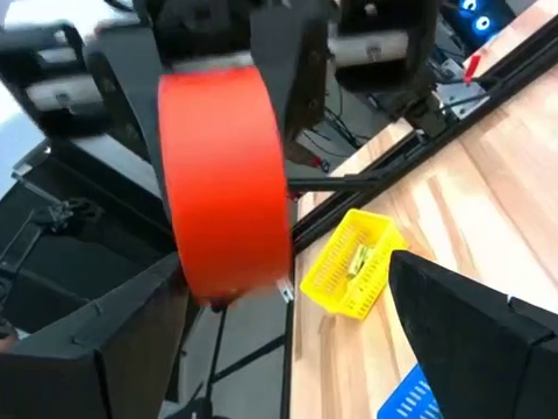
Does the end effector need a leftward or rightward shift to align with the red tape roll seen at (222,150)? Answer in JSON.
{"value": "left"}
